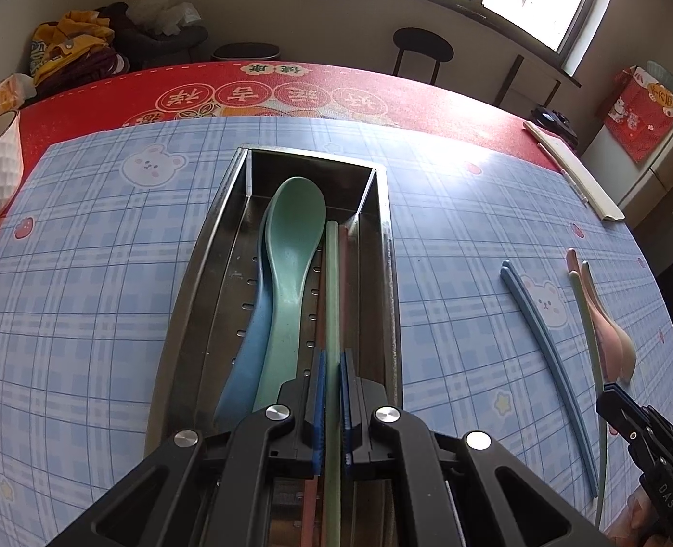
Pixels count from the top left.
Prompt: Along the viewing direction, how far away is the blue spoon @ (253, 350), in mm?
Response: 125 millimetres.

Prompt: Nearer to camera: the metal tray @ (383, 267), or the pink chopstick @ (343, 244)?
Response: The metal tray.

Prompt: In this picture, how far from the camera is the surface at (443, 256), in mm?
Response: 210 millimetres.

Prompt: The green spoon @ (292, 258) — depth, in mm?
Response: 159 millimetres.

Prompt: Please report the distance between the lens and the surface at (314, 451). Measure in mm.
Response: 68 millimetres.

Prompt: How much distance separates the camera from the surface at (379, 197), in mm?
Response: 168 millimetres.

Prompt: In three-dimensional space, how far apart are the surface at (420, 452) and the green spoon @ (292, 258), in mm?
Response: 119 millimetres.

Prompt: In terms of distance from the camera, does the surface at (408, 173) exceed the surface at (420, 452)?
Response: Yes.

